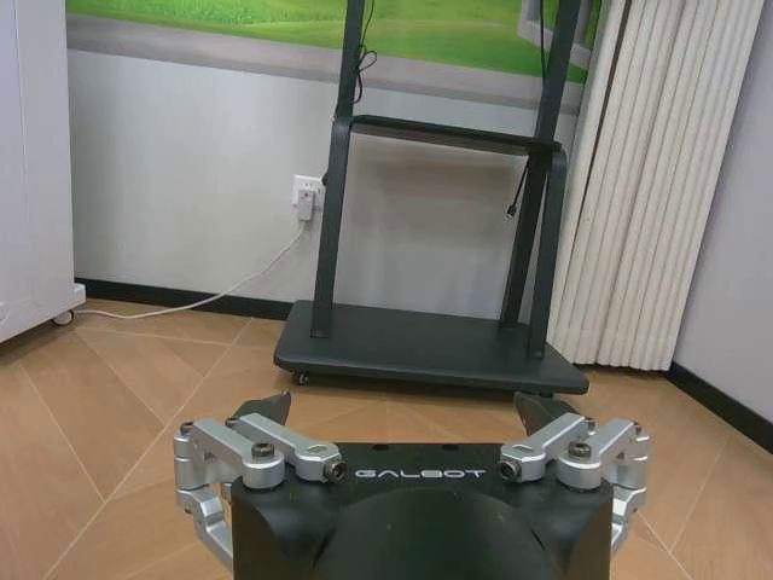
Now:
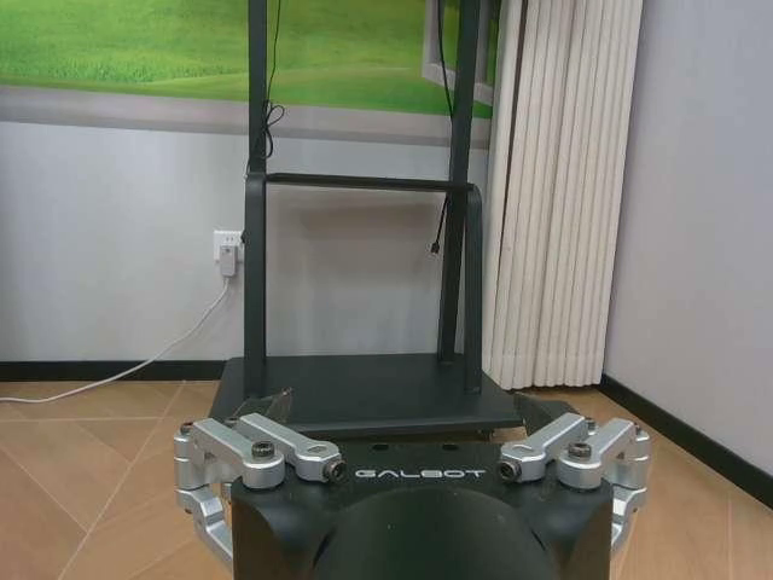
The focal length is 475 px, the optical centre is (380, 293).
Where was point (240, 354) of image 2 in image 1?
[309, 297]
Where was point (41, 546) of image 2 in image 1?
[128, 431]
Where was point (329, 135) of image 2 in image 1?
[416, 90]
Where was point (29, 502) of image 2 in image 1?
[117, 395]
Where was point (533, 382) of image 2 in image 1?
[596, 359]
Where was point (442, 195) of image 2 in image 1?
[524, 158]
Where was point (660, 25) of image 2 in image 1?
out of view
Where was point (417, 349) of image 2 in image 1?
[480, 314]
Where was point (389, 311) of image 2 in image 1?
[456, 273]
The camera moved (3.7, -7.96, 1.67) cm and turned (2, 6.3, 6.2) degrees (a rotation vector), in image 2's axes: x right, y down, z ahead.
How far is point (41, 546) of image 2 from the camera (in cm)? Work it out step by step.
Match in image 1: (128, 431)
Lens distortion: small
Without the rotation = (128, 431) rotated by (-2, -6.3, -6.2) degrees = (72, 491)
Shift in y = 491 - 546 = -55 px
Pixels from centre = 491 - 293 = 198 px
Depth = (focal length * move down - pixels from centre * move ahead) / shift = (475 * (-7.96) - 198 * 1.67) / (-55) = (-3781 - 330.66) / (-55) = -4111.66 / (-55) = 74.8 cm
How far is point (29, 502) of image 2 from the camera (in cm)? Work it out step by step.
Match in image 1: (117, 395)
Lens distortion: small
Without the rotation = (117, 395) rotated by (-2, -6.3, -6.2) degrees = (56, 453)
Shift in y = 453 - 502 = -49 px
Pixels from centre = 453 - 293 = 160 px
Depth = (focal length * move down - pixels from centre * move ahead) / shift = (475 * (-7.96) - 160 * 1.67) / (-49) = (-3781 - 267.2) / (-49) = -4048.2 / (-49) = 82.6 cm
